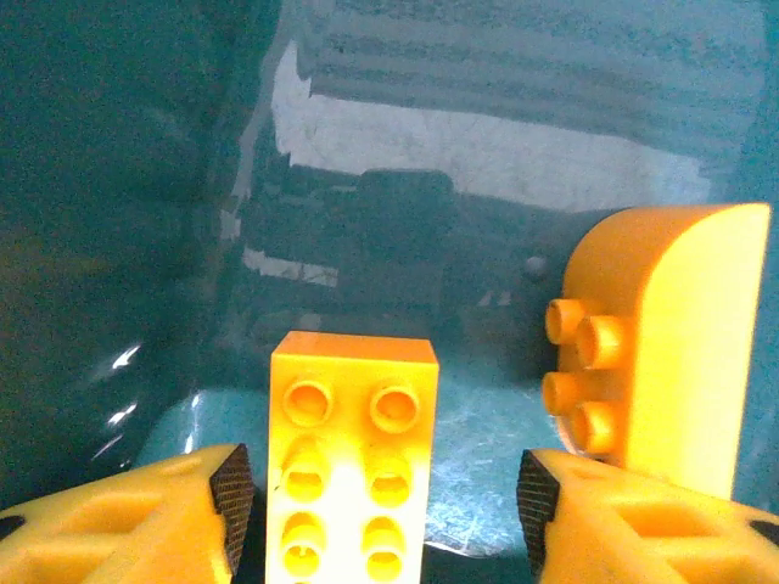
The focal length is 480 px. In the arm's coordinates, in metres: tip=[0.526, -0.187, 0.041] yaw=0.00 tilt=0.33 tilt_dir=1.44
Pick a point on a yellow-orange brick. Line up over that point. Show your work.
Yellow-orange brick: at (353, 450)
Going straight down, the gripper lands at: (385, 470)
Offset right in the picture ≈ -0.006 m
Offset up in the picture ≈ 0.008 m
Picture right, in the arm's axes = (cos(yaw), sin(yaw)) = (cos(0.00), sin(0.00)) = (1.000, 0.000)
Picture up, in the arm's axes = (-sin(yaw), cos(yaw)) = (0.000, 1.000)
Move = offset right · picture right + offset up · picture up = -0.006 · (1.000, 0.000) + 0.008 · (0.000, 1.000) = (-0.006, 0.008) m
Goal = tip + move = (0.526, -0.187) + (-0.006, 0.008) = (0.520, -0.179) m
Distance to move = √((-0.006)² + 0.008²) = 0.010 m
Already lined up (within 0.02 m)? 0.010 < 0.02, so yes
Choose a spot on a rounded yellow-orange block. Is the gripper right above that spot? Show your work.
Rounded yellow-orange block: at (663, 353)
Going straight down, the gripper lands at: (385, 470)
Offset right in the picture ≈ 0.043 m
Offset up in the picture ≈ 0.027 m
Picture right, in the arm's axes = (cos(yaw), sin(yaw)) = (cos(0.00), sin(0.00)) = (1.000, 0.000)
Picture up, in the arm's axes = (-sin(yaw), cos(yaw)) = (0.000, 1.000)
Move = offset right · picture right + offset up · picture up = 0.043 · (1.000, 0.000) + 0.027 · (0.000, 1.000) = (0.043, 0.027) m
Goal = tip + move = (0.526, -0.187) + (0.043, 0.027) = (0.569, -0.160) m
Distance to move = √(0.043² + 0.027²) = 0.051 m
Lined up (within 0.02 m)? 0.051 ≥ 0.02, so no
